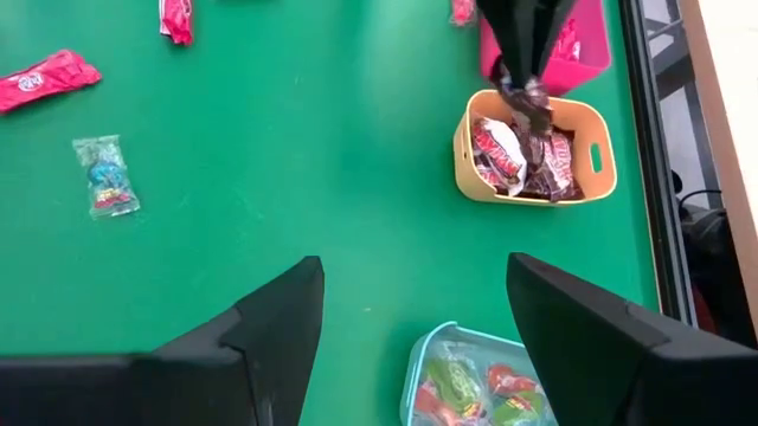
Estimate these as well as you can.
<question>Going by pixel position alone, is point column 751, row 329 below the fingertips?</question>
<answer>Yes.</answer>
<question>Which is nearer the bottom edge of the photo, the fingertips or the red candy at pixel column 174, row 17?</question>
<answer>The fingertips are closer to the bottom edge than the red candy at pixel column 174, row 17.</answer>
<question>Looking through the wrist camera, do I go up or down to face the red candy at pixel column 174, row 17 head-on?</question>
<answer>It has to go up to point at the red candy at pixel column 174, row 17.</answer>
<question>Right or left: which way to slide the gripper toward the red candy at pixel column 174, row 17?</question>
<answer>Should be left.</answer>
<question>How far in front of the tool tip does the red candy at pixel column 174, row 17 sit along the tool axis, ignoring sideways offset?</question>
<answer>32.3cm along the approach axis.</answer>
